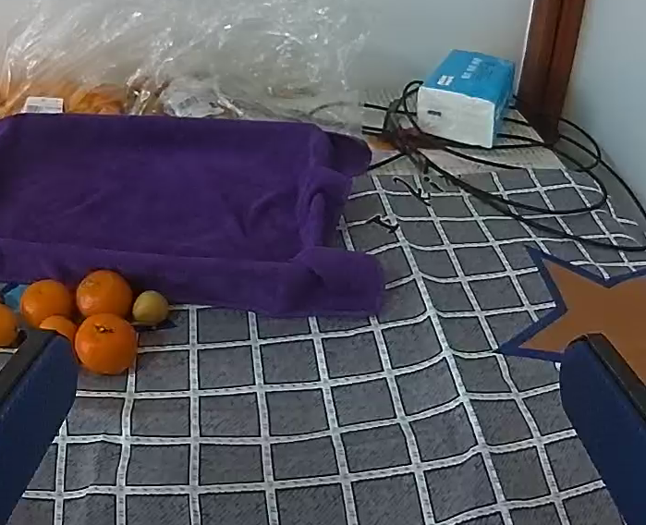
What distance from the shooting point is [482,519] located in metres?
0.288

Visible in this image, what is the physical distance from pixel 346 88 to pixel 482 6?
0.767 feet

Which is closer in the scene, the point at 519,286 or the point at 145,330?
the point at 145,330

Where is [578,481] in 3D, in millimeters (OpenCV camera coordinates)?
(152, 137, 303)

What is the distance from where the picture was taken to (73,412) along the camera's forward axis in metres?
0.328

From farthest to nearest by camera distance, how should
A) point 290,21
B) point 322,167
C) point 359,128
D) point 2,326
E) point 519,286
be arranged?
point 359,128 > point 290,21 > point 322,167 > point 519,286 > point 2,326

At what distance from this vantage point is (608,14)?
579 mm

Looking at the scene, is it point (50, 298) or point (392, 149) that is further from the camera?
point (392, 149)

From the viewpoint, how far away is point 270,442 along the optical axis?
33.4 centimetres

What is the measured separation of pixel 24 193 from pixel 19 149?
66 millimetres

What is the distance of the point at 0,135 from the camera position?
501mm

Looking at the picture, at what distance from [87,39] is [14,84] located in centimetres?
10.3

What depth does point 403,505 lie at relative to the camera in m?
0.302

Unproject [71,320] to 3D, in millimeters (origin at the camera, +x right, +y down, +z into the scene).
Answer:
(-176, 45, 376)

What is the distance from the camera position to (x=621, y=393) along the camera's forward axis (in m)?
0.087

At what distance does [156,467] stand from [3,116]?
0.464 metres

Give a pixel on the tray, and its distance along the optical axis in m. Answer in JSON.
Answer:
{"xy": [151, 189], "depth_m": 0.504}

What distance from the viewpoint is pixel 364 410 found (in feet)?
1.158
